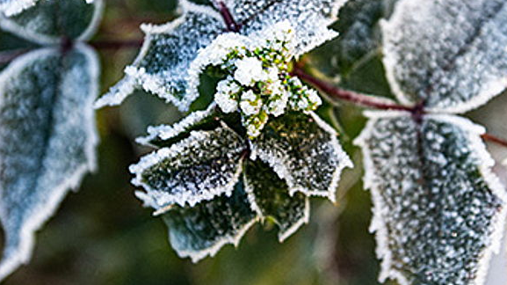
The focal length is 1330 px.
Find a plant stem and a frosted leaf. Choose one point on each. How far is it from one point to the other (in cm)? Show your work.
Plant stem: at (350, 94), depth ~ 28.4 cm
Frosted leaf: at (39, 142), depth ~ 30.8 cm
Offset in the image plane ~ 7.1 cm
Depth offset = 30.8 - 28.4 = 2.4 cm
Distance = sqrt(offset in the image plane**2 + depth offset**2) = sqrt(7.1**2 + 2.4**2) = 7.5 cm
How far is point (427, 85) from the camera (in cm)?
28.9
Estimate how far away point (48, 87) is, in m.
0.311
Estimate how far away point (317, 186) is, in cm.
25.8
